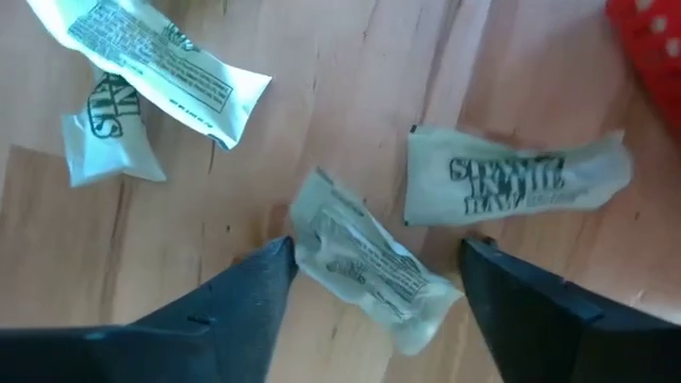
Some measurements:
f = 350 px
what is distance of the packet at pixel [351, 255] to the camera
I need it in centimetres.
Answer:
About 10.3 cm
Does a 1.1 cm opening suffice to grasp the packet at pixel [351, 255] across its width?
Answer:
No
